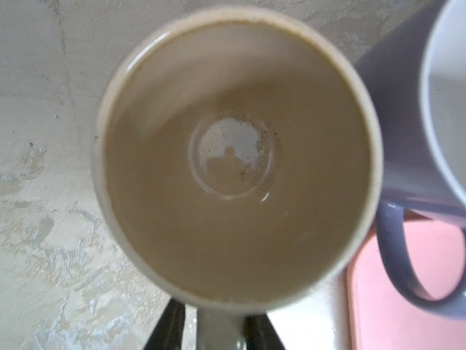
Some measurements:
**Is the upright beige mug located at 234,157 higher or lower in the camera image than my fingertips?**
higher

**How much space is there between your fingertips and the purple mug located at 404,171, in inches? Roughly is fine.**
3

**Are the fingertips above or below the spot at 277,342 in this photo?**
above

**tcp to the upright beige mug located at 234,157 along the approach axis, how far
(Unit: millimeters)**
67

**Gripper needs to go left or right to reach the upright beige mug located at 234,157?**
right

